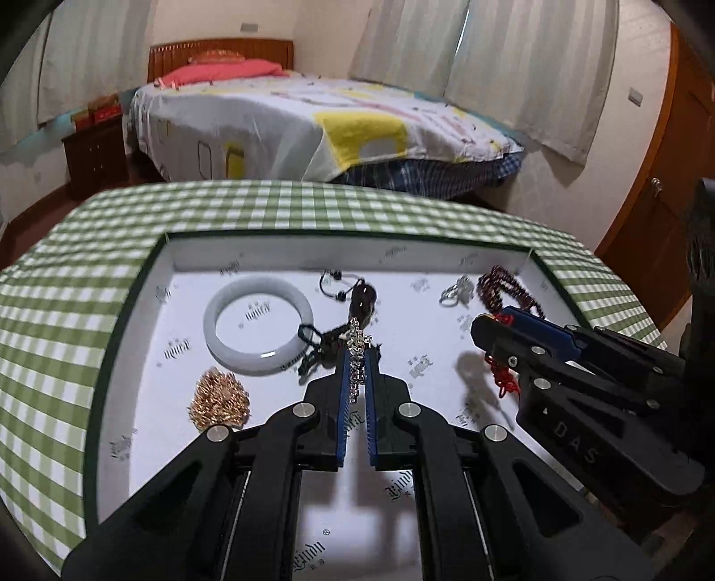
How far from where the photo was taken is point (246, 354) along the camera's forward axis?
14.0 cm

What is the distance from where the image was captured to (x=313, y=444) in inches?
2.50

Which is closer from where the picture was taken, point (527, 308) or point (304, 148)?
point (527, 308)

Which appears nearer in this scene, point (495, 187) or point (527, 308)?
point (527, 308)

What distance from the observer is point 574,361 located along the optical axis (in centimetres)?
10.8

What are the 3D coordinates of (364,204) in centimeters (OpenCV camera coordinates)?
(0.8, -10.8, 34.1)

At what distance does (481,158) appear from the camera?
2.836ft

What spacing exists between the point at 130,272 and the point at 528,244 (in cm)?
49.5

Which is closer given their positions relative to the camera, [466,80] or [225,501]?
[225,501]

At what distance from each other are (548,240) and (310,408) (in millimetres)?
486

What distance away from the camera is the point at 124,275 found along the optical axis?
16.8cm

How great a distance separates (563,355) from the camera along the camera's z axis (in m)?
0.114

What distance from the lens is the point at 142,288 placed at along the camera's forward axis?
131 millimetres

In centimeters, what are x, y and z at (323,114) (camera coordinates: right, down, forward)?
(-5.2, -26.8, 36.0)

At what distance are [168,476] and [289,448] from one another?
32mm

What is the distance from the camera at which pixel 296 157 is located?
1.223 ft

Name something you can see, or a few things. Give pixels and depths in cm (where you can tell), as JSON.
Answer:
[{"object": "black cord pendant", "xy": [362, 297]}, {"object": "silver chain", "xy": [358, 344]}, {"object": "table", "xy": [57, 313]}, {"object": "bedside cabinet", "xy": [94, 157]}, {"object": "wooden door", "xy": [661, 215]}, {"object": "bed", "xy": [312, 120], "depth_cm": 34.1}]

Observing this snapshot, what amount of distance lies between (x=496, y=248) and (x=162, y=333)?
0.907ft
